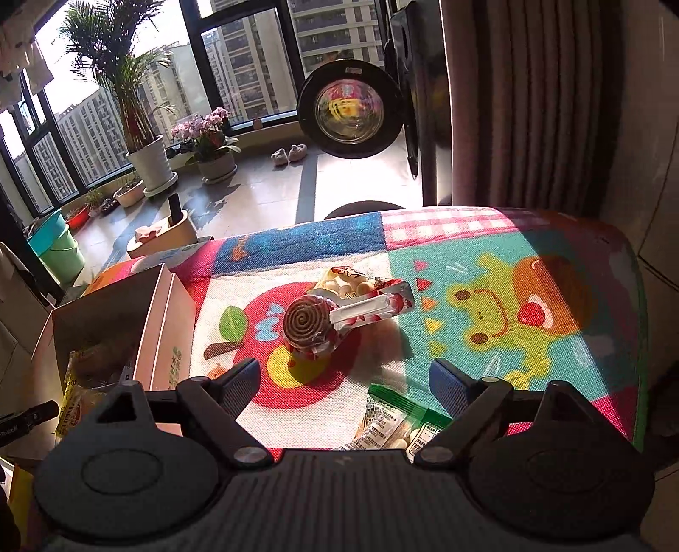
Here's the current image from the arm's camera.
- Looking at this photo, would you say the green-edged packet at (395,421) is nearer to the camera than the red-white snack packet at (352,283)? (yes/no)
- yes
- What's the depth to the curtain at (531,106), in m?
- 0.373 metres
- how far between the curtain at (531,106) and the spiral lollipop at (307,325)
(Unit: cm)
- 46.7 centimetres
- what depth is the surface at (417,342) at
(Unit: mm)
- 243 millimetres
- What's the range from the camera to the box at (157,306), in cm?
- 23.8 centimetres
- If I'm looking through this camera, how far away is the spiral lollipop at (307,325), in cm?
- 23.1 centimetres
